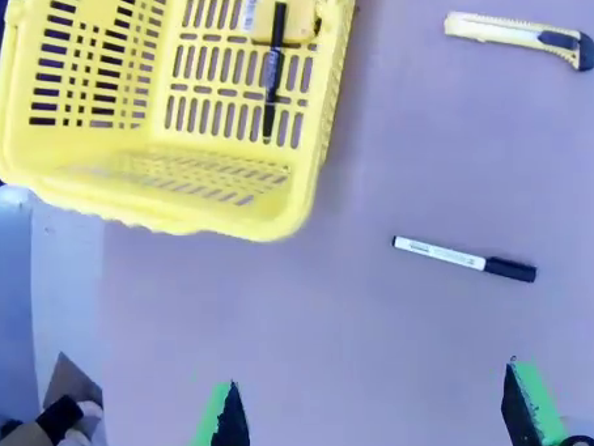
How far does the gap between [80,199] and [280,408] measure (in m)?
0.32

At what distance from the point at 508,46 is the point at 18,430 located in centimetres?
186.9

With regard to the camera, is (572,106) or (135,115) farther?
(135,115)

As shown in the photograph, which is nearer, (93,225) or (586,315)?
(586,315)

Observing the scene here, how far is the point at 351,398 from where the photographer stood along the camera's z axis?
1.526ft

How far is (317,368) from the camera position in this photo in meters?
0.47

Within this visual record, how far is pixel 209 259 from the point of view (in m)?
0.48

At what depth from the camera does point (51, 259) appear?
169.8 centimetres

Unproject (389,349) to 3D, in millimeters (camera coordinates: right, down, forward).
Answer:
(89, 125, 447)

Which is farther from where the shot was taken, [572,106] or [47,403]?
[47,403]

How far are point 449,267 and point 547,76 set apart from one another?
200 mm

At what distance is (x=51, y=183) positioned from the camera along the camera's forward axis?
0.985ft

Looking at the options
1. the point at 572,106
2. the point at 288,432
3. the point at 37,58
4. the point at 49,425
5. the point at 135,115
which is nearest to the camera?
the point at 37,58

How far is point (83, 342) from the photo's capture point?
5.626ft

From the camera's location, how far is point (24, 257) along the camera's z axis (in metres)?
1.75

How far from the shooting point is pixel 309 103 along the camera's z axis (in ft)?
0.80

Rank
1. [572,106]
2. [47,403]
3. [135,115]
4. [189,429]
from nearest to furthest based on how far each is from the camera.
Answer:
[572,106] < [135,115] < [189,429] < [47,403]

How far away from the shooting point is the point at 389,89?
413 mm

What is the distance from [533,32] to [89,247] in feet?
5.32

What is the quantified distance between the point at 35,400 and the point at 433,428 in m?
2.05

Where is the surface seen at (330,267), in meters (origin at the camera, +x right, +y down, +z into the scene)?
(0.032, 0.042, 0.452)

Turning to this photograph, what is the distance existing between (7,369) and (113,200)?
7.091ft

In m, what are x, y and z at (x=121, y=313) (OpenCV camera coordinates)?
(-0.210, 0.104, 0.529)
